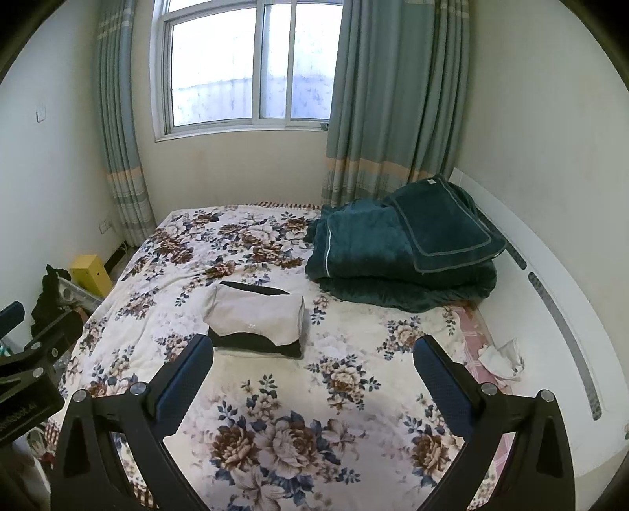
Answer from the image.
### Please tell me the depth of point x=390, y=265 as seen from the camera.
860 mm

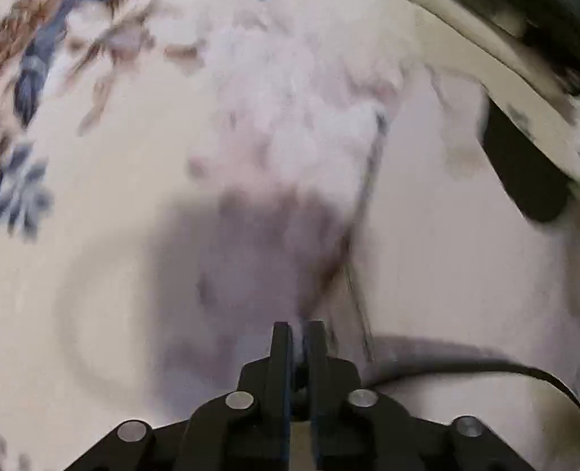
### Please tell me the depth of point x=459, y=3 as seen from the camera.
282 mm

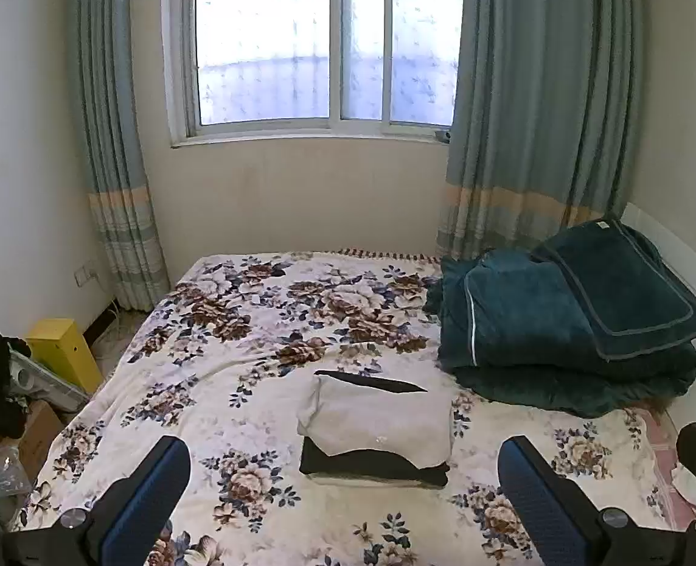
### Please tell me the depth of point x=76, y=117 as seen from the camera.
1406 mm

